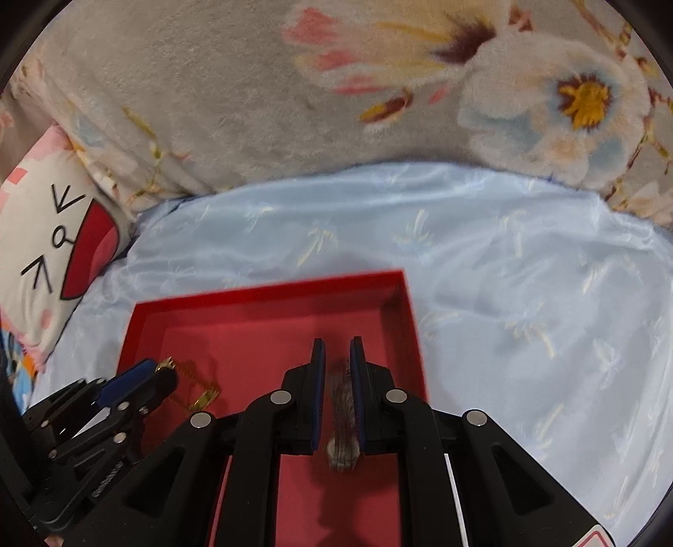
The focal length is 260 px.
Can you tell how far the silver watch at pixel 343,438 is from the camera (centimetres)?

The distance between the lens and the silver watch at pixel 343,438 is 15cm.

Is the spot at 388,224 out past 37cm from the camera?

no

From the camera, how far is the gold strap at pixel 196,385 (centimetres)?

In camera coordinates, the gold strap at pixel 196,385 has a depth of 19cm.

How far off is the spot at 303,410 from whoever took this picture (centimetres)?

The depth of the spot at 303,410 is 8cm.

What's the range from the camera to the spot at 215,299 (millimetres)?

From where the picture was taken, the spot at 215,299 is about 189mm away.

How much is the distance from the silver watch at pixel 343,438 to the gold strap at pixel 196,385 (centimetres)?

In the real scene, the silver watch at pixel 343,438 and the gold strap at pixel 196,385 are separated by 13cm, point to point.

